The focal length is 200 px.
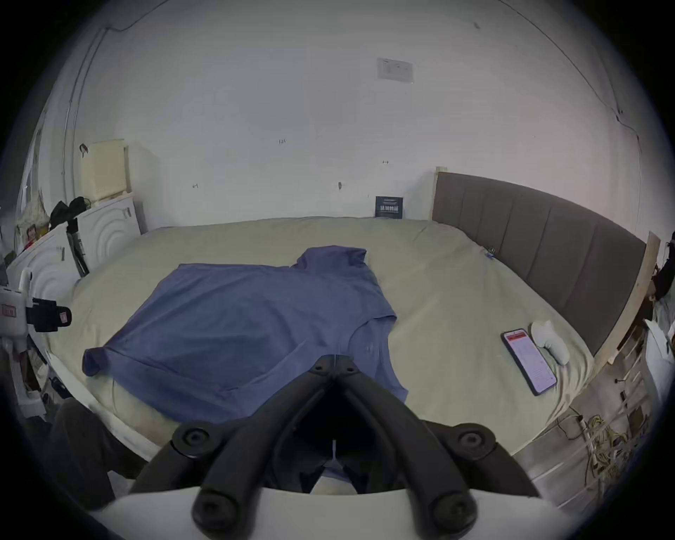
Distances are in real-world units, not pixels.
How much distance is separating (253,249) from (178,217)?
101.7 centimetres

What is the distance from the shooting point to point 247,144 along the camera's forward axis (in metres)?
0.97

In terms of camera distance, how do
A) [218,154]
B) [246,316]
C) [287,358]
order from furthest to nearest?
[218,154] → [246,316] → [287,358]

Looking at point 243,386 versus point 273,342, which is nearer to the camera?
point 243,386

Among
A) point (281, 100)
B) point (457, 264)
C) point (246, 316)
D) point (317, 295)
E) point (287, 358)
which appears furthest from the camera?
point (281, 100)

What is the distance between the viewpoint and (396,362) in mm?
298

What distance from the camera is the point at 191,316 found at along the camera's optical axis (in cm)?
35.9

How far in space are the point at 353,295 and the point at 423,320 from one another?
0.529 ft

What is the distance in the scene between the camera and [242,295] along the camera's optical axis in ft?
1.41

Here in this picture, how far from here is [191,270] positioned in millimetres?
516

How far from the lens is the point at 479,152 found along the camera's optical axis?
0.98 metres

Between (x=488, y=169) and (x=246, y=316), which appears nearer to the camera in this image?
(x=246, y=316)

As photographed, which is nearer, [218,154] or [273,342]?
[273,342]

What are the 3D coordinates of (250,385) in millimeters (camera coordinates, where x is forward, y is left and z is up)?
(254, 134, -175)

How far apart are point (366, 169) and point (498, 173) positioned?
1.02 metres

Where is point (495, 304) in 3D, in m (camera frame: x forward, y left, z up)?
(0.388, -0.389, -0.084)

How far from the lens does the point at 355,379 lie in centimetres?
7.9

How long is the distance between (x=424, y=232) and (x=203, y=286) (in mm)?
865

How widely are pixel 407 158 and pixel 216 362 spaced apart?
50.94 inches

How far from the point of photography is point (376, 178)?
1.10 metres

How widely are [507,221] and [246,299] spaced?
0.82 metres

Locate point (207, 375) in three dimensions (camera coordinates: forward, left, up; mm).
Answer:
(251, 211, -171)

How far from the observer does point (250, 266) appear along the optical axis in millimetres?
556
